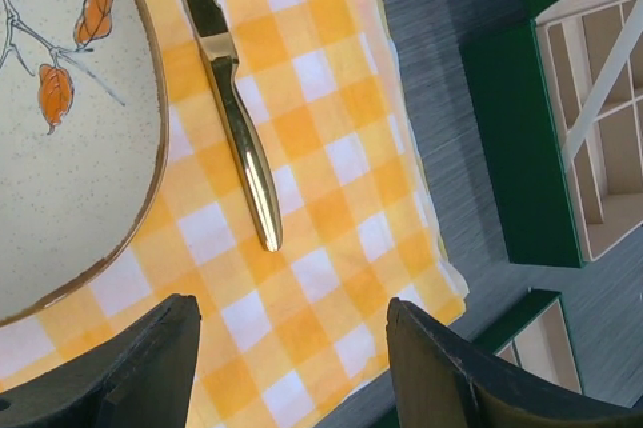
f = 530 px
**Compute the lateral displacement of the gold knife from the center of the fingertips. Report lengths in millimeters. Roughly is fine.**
left 38

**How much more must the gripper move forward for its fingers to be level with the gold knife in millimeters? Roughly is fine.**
165

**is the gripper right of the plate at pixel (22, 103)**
Yes

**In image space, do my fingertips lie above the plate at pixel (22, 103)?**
No

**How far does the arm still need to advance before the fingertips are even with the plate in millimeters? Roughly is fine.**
103

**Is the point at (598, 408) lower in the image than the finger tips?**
Yes

